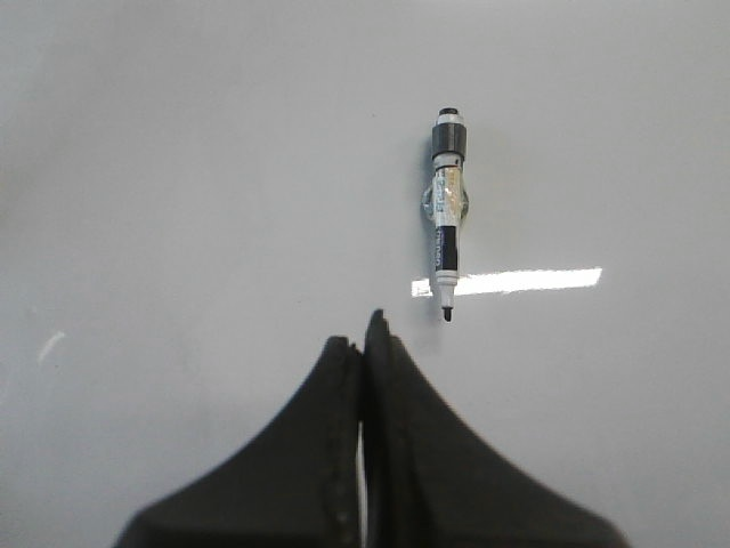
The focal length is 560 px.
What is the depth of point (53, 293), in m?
0.368
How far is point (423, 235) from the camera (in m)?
0.371
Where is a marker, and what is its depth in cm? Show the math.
Location: (445, 199)
Edge pixels: (435, 278), (458, 110)
Size in the image = √((458 − 435)² + (278 − 110)²) = 170 px
Actual size ≈ 10.9 cm
Distance = focal length × actual size / size in the image = 560 × 10.9 / 170 = 35.9 cm
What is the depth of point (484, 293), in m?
0.364
